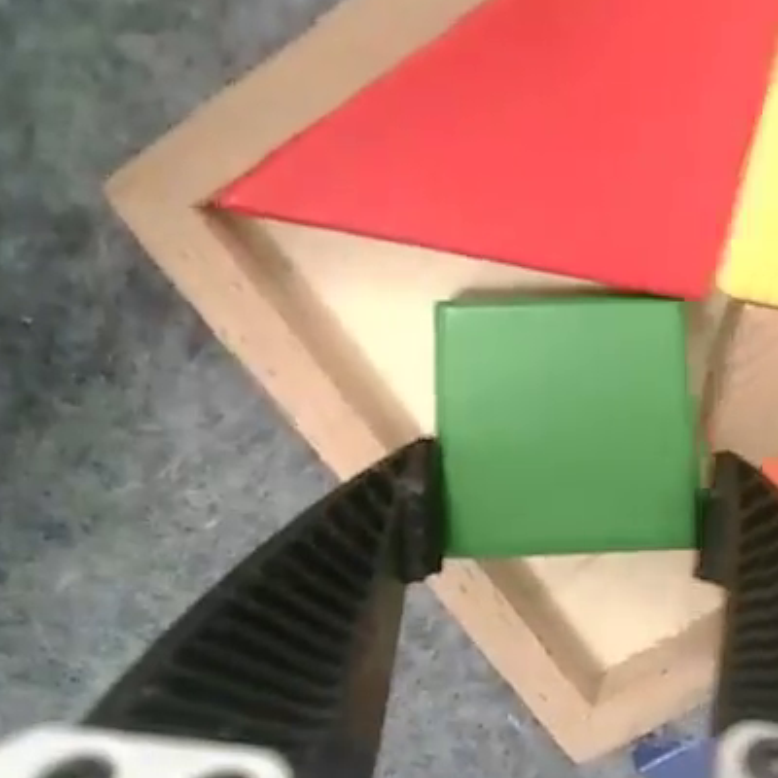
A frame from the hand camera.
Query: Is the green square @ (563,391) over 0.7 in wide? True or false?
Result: True
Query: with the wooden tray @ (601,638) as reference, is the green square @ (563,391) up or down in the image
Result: Up
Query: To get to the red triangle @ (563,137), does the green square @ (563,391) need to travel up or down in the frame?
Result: Up
